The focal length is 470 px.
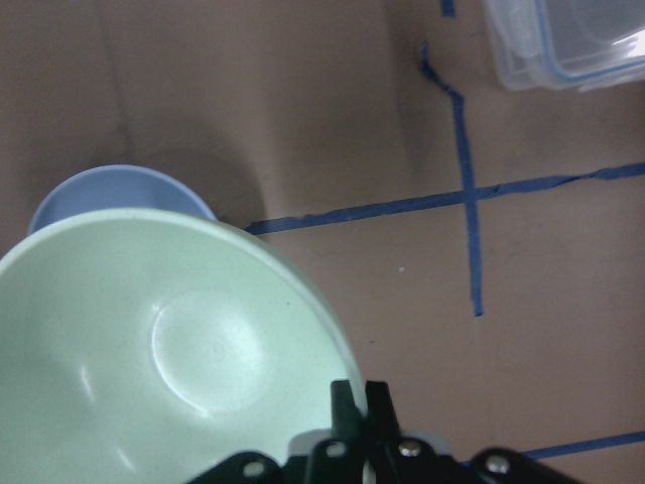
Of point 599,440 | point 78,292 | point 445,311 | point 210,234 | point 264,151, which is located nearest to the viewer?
point 210,234

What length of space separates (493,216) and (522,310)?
0.084 meters

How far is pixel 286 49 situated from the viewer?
0.347 metres

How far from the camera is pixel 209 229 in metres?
0.132

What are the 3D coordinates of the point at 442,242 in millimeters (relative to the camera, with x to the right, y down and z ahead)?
(95, 0, 378)

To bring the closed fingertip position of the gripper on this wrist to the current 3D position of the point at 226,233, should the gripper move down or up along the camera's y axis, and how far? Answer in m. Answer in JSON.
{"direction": "up", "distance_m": 0.060}

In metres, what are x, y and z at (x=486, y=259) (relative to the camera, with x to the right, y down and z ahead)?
(0.132, 0.014, 0.382)

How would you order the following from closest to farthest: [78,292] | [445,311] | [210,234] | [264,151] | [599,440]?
[210,234] < [78,292] < [264,151] < [445,311] < [599,440]

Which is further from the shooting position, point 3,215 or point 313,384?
point 3,215

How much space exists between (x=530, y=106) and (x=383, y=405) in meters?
0.305

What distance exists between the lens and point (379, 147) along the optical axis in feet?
1.190

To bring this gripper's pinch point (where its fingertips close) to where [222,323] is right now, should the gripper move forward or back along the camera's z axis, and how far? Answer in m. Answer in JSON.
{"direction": "forward", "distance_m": 0.025}

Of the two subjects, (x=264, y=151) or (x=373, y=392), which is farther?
(x=264, y=151)

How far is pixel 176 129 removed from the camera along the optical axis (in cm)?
35.4

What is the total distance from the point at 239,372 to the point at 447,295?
240 mm

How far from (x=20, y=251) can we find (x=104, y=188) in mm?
205

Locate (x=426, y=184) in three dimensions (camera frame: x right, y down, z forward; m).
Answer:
(0.080, -0.046, 0.369)

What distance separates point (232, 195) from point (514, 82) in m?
0.232

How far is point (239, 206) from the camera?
1.204ft

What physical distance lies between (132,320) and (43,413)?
4.4cm

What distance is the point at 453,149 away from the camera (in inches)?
14.37

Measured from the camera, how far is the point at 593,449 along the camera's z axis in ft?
1.372

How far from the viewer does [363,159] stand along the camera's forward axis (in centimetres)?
36.4

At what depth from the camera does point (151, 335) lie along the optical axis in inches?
7.38

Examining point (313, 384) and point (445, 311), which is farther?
point (445, 311)

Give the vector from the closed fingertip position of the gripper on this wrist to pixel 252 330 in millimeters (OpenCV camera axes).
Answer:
(-40, -23, 22)

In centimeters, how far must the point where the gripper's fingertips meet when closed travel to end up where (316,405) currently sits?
2.0
